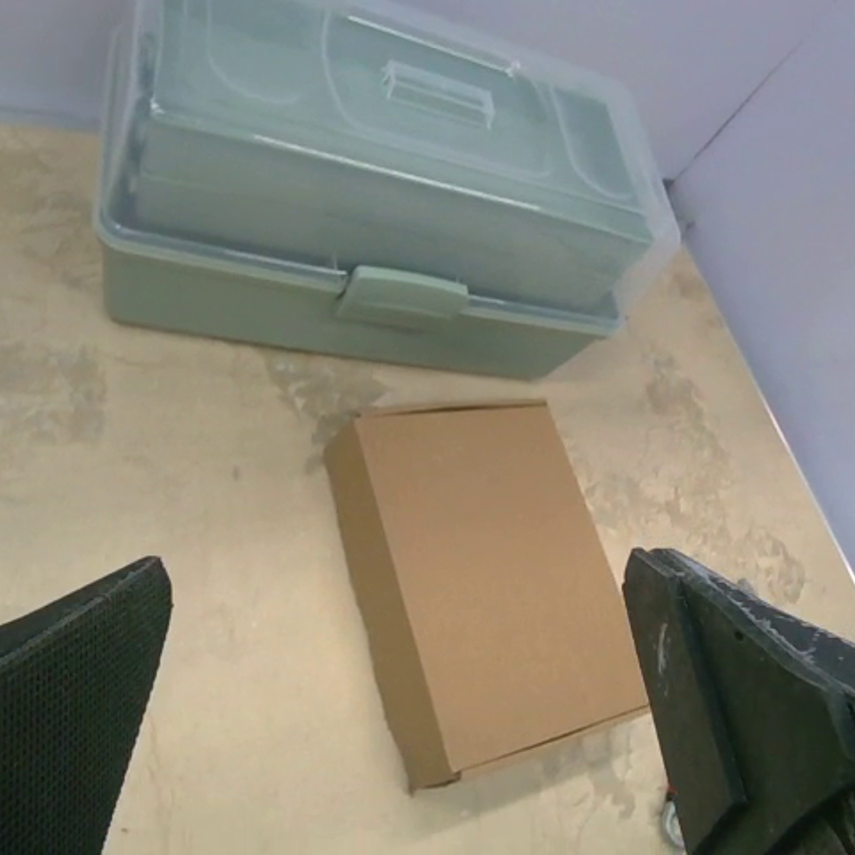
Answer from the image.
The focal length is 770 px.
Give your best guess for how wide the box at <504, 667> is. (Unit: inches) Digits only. 8
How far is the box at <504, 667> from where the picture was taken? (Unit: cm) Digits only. 52
